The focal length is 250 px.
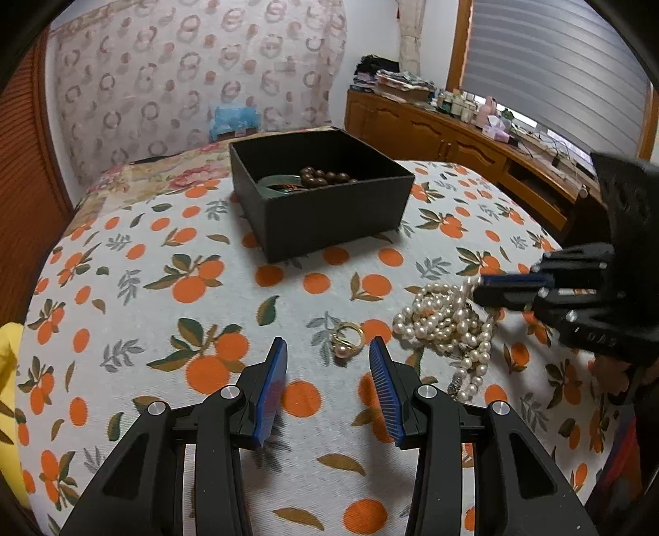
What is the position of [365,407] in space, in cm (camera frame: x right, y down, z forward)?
(2.0, 6.8, 12.4)

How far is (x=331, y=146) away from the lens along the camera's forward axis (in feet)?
0.851

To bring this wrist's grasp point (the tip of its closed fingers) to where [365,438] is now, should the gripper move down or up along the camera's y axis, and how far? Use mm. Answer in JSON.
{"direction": "down", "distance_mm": 47}

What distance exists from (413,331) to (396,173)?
136 millimetres

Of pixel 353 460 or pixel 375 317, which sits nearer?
pixel 353 460

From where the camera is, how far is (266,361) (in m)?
0.099

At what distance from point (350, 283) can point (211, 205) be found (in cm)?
16.5

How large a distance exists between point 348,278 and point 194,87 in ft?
6.567

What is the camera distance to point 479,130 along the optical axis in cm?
112.0

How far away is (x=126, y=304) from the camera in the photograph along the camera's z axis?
145 millimetres

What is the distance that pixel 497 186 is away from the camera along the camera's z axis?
1049 mm

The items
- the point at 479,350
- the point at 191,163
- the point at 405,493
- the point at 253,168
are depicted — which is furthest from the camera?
the point at 191,163

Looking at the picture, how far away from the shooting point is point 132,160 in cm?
132.9

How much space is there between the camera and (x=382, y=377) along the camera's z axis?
95mm

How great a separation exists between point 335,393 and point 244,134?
6.291 feet

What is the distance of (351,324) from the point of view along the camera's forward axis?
0.519ft

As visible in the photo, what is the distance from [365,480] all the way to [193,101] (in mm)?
2118

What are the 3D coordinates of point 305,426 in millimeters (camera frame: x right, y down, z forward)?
(-12, 74, 115)

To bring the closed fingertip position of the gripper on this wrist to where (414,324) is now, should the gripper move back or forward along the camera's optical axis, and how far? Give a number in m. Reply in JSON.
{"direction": "forward", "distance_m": 0.028}

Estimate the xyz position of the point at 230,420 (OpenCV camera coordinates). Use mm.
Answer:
(-31, 44, 67)

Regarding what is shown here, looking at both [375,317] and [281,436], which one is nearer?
[281,436]

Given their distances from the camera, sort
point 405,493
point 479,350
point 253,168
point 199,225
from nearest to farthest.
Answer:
point 405,493 → point 479,350 → point 199,225 → point 253,168

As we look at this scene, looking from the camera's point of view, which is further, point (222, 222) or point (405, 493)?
point (222, 222)

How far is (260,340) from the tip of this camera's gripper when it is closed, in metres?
0.043

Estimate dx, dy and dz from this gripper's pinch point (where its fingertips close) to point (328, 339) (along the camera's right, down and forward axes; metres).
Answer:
(0.000, 0.001, 0.019)

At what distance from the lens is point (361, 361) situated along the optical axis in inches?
5.60

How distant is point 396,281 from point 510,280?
0.086m
